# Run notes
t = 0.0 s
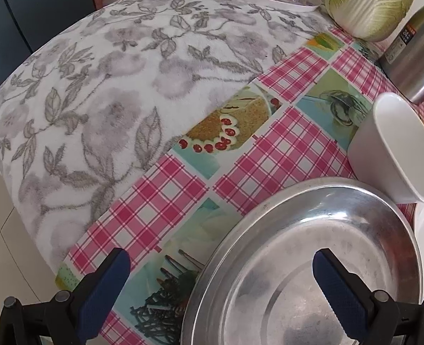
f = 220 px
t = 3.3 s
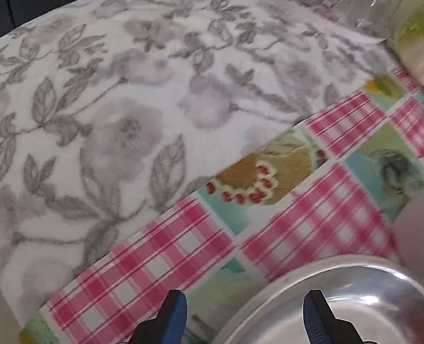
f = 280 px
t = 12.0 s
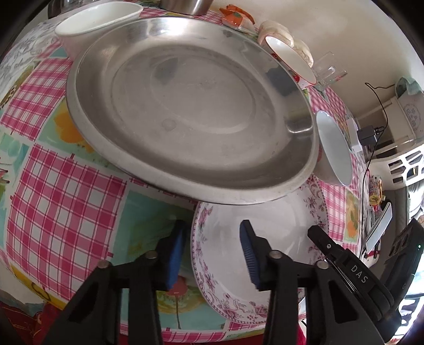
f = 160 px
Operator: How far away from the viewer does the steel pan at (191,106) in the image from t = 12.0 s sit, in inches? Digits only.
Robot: 5.0
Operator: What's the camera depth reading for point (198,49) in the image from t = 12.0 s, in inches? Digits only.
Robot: 6.0
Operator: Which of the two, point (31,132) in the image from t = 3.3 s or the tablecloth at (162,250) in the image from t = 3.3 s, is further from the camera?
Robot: point (31,132) in the image from t = 3.3 s
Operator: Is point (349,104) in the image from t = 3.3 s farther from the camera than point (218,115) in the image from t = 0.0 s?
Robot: Yes.
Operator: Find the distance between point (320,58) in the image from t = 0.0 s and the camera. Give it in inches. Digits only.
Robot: 9.9
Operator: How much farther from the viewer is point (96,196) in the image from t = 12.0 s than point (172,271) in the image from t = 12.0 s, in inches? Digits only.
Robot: 1.3
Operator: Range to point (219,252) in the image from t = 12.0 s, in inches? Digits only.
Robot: 5.1
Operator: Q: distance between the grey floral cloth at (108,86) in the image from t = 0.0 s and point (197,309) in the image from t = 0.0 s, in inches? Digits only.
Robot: 8.8
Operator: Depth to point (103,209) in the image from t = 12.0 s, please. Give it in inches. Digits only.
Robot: 4.2
